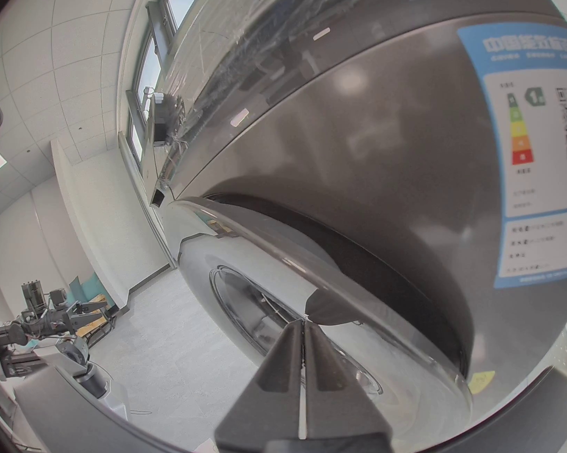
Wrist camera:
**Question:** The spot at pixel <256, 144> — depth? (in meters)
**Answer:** 0.10 meters

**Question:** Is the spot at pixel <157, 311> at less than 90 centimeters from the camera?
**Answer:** no

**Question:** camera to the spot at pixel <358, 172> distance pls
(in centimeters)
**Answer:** 8 centimeters

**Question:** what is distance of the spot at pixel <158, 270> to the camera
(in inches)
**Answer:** 118 inches

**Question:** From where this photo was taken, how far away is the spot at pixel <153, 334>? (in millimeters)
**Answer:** 1240 millimeters

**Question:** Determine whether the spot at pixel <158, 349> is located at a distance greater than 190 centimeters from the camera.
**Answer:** no

